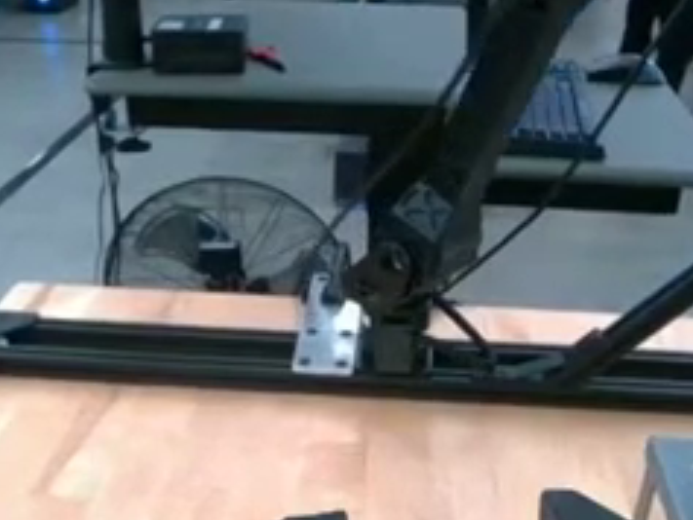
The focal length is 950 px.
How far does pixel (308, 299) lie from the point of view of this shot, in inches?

Seen from the camera, pixel (308, 299) lies at a depth of 34.3 inches.

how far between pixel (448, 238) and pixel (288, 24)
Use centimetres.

A straight line from pixel (448, 238) to pixel (288, 24) would be 87.4 centimetres long.

